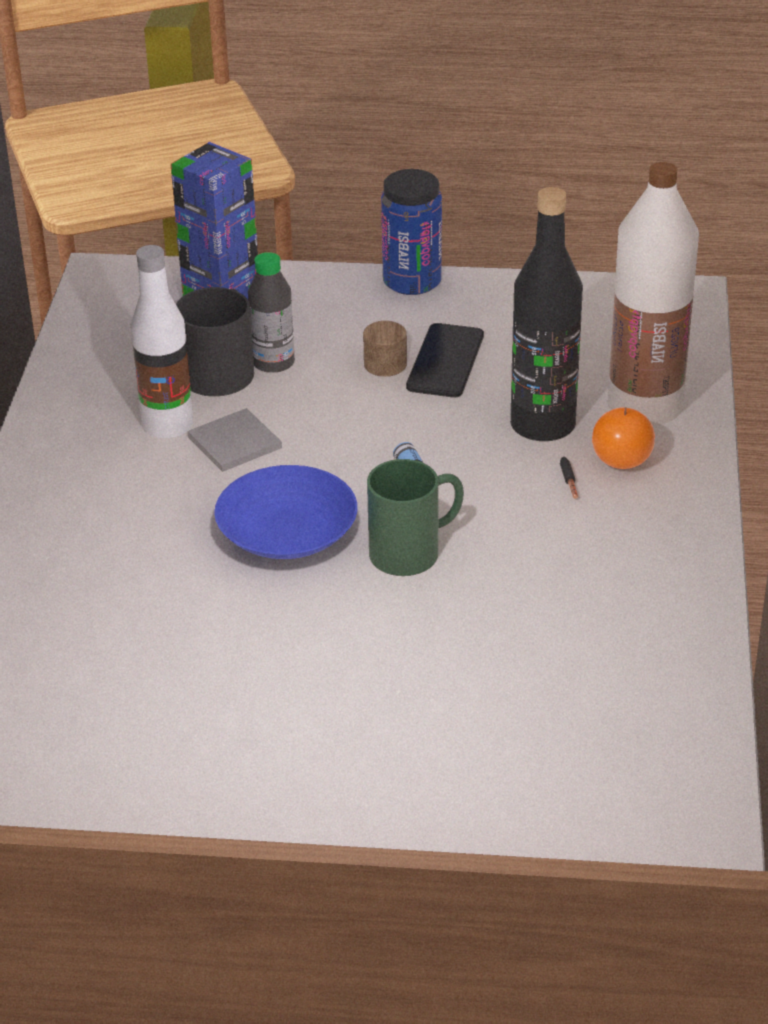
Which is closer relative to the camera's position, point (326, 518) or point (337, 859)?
point (337, 859)

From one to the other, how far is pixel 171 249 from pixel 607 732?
2316mm

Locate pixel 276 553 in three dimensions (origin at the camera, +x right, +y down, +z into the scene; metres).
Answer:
(-0.112, 0.043, 2.152)

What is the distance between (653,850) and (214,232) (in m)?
0.987

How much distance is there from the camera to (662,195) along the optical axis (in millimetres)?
2215

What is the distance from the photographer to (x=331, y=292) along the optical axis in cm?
260.5

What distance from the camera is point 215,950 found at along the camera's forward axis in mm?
1800

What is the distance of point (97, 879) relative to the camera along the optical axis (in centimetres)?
175.5

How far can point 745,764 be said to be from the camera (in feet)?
6.401

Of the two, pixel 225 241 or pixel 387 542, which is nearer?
pixel 387 542

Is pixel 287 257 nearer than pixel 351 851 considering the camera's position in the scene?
No

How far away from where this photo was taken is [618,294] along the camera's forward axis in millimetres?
2295

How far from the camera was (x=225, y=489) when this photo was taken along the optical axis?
2238 millimetres

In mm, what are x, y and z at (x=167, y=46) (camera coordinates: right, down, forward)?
(-401, -862, 3811)

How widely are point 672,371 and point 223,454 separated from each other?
51.7 centimetres

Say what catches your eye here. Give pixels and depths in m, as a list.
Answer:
- bottle (653, 301): 2.267 m
- box (215, 219): 2.455 m

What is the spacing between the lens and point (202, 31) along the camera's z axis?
3920mm

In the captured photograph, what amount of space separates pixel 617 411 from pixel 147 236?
7.111 ft
